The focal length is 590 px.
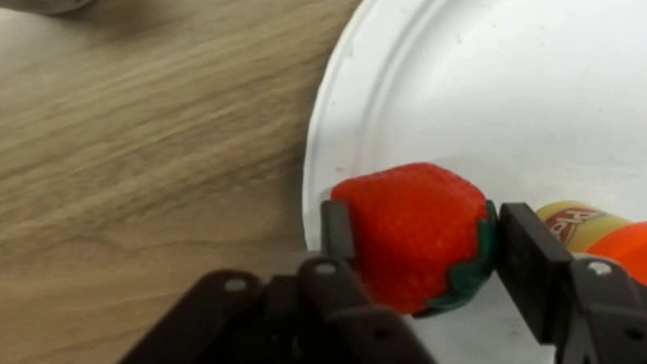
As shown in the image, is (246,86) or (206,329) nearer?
(206,329)

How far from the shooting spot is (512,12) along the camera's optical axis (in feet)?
0.651

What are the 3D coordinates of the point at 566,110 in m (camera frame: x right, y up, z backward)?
(0.085, 0.025, -0.209)

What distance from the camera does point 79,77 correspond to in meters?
0.194

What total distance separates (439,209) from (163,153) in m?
0.097

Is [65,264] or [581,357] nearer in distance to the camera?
[581,357]

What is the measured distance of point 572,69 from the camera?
0.674 ft

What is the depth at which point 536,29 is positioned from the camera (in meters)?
0.201

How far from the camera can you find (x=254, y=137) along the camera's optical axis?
0.667 ft

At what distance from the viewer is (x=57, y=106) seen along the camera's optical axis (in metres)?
0.196

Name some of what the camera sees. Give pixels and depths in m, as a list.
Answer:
- plate [608,49]: 0.205 m

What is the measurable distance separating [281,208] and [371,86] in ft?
0.178

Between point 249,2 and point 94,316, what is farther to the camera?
point 94,316

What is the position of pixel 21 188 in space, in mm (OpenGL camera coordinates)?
(-102, -2, -201)

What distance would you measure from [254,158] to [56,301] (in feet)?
0.286

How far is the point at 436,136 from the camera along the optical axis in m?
0.206

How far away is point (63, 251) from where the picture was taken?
0.207m

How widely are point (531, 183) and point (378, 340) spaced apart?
13.8 cm
